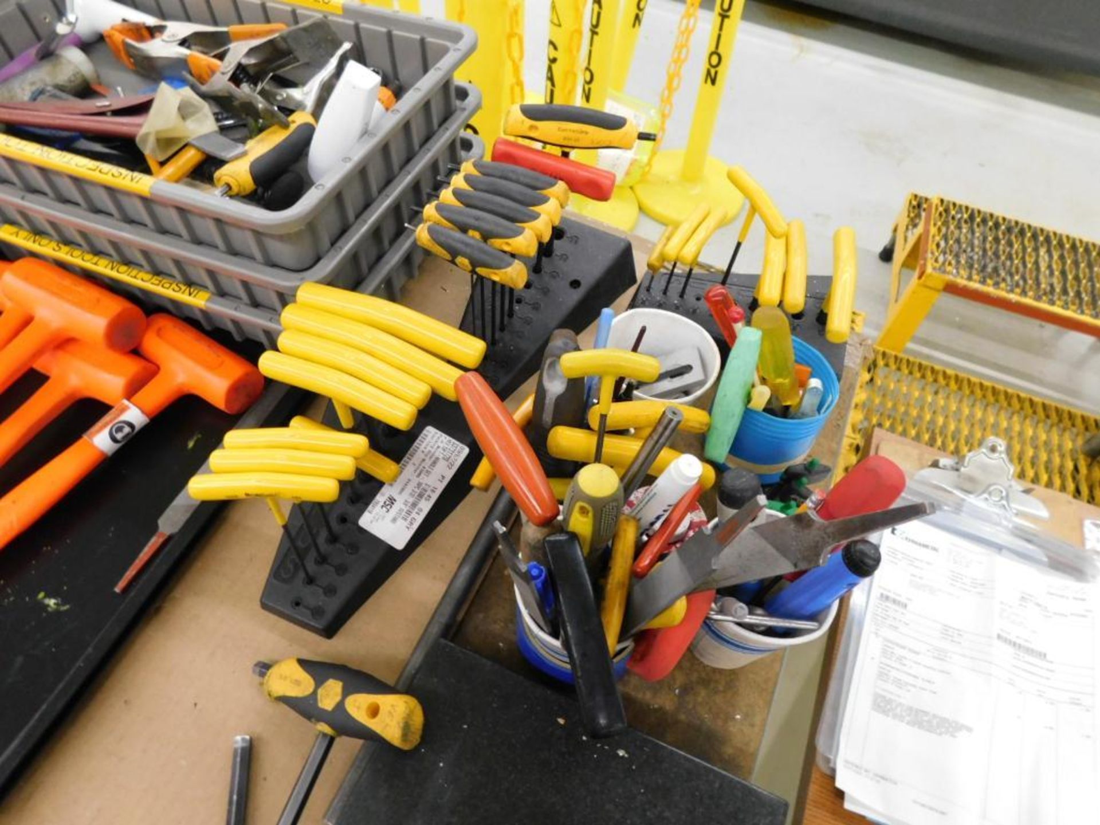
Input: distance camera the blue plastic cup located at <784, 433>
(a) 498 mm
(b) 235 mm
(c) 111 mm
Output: (a)
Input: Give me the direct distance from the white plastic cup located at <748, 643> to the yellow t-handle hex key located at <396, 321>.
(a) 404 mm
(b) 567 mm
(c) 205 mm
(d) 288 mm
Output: (d)
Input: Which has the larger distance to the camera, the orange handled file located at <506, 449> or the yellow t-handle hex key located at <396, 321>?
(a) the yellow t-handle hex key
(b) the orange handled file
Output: (a)
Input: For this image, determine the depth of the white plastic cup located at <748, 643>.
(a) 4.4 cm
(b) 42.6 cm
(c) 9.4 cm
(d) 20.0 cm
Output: (b)
